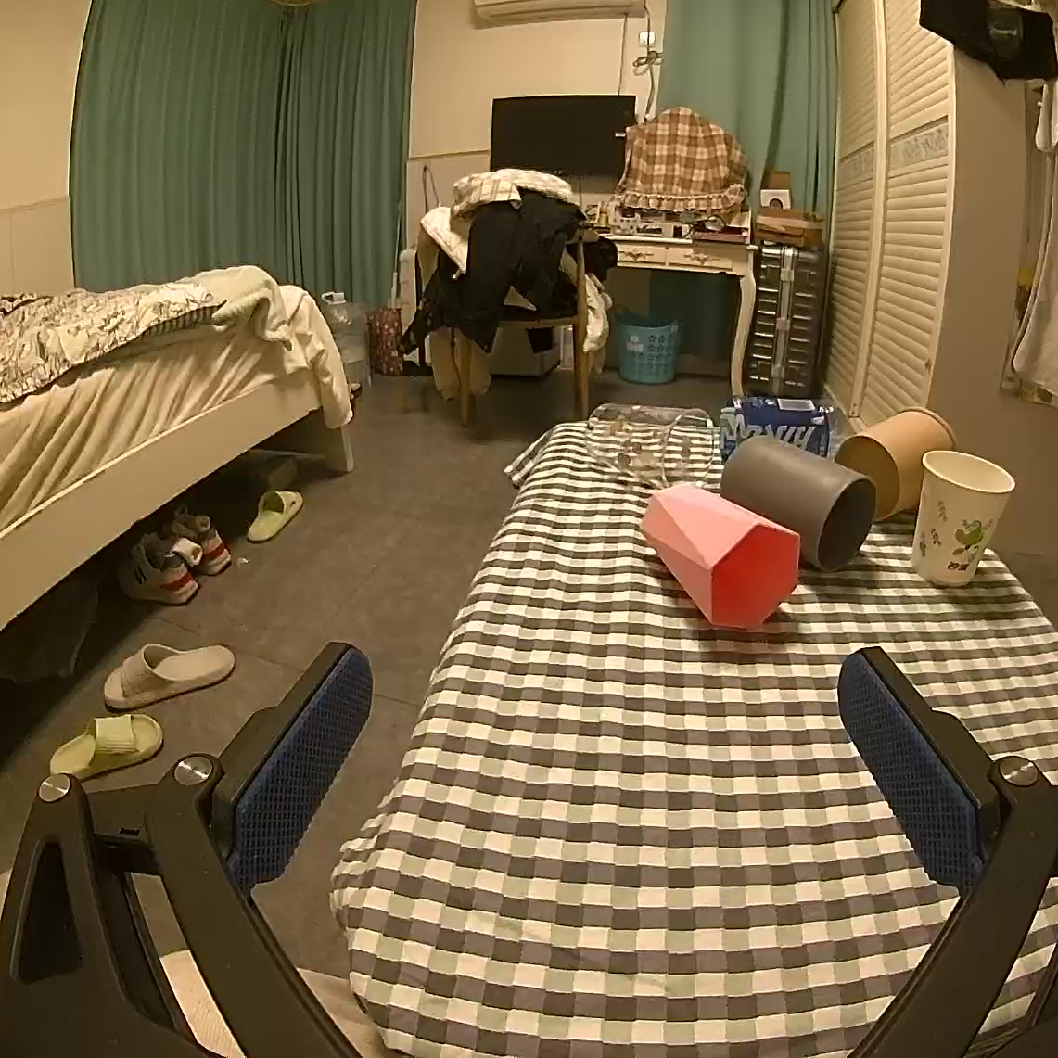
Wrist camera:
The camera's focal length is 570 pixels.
[request] If the white paper cup located at (966, 490) were dragged vertically to the bottom of the photo, would the bottom-left quarter contain it?
[reply] No
[request] If an outpainting tool extended the scene outward past the brown paper cup located at (889, 452), away from the pink hexagonal cup located at (729, 557), which border would grow, right or left?
[reply] Right
[request] If the white paper cup located at (966, 490) were in the middle of the frame, which direction, left or right, would the camera turn to put the pink hexagonal cup located at (729, 557) there instead?
[reply] Left
[request] After the wrist spins the camera 180 degrees about its viewing axis, where does the brown paper cup located at (889, 452) appear, left or right?
[reply] Left
